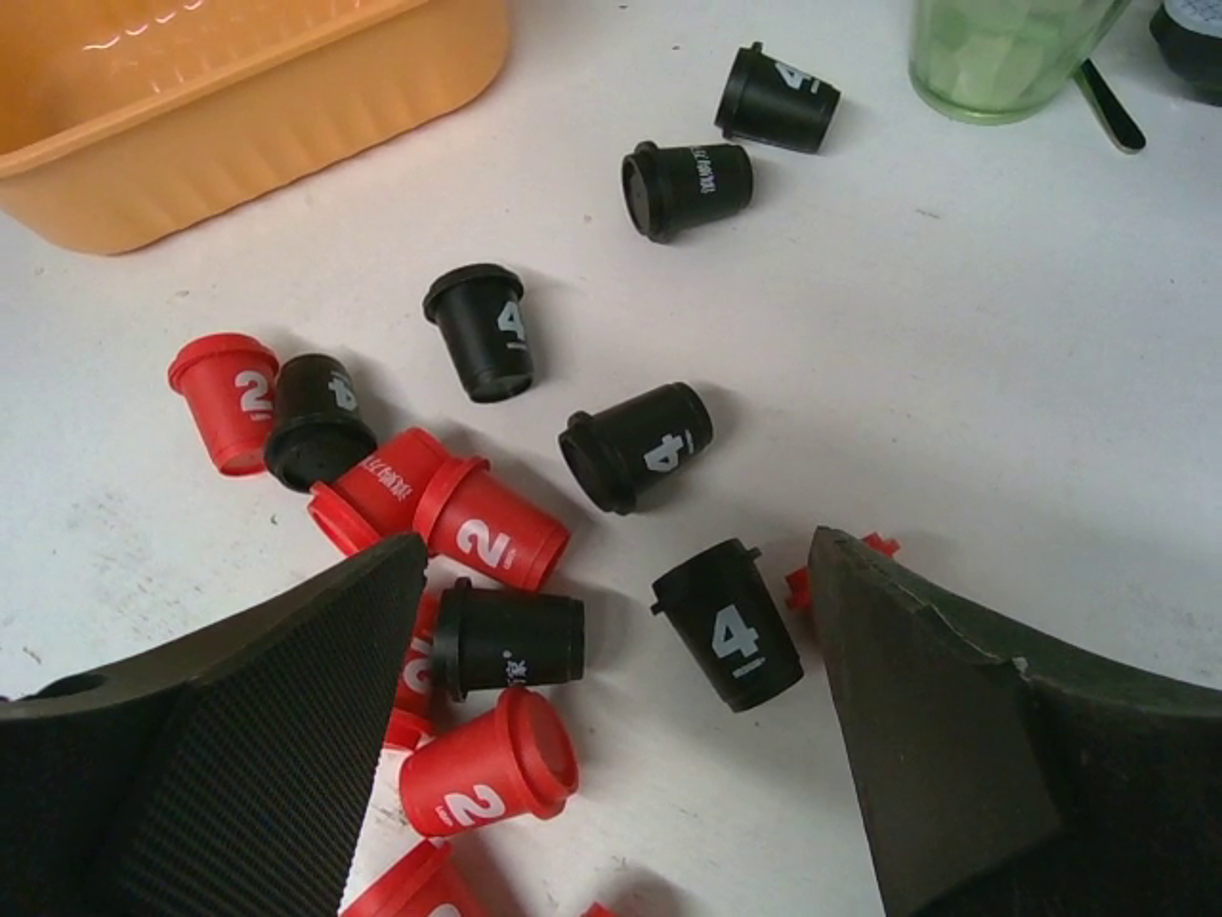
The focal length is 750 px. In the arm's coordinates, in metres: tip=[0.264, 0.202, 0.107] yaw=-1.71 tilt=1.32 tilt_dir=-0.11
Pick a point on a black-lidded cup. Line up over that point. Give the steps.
Black-lidded cup: pixel (715, 600)
Where the gripper would land: (638, 649)
Error right in the image ~ 0.025 m
Error up in the image ~ 0.007 m
Image right, in the arm's axes = (cos(yaw), sin(yaw)) = (cos(-1.71), sin(-1.71)) = (-0.139, -0.990)
Image up, in the arm's axes = (-sin(yaw), cos(yaw)) = (0.990, -0.139)
Move = error right * image right + error up * image up = 0.025 * (-0.139, -0.990) + 0.007 * (0.990, -0.139) = (0.003, -0.026) m
Goal = tip + move = (0.264, 0.202) + (0.003, -0.026) = (0.267, 0.176) m
Length of the move = sqrt(0.003**2 + (-0.026)**2) = 0.026 m
Already lined up (within 0.02 m)? 0.026 >= 0.02, so no
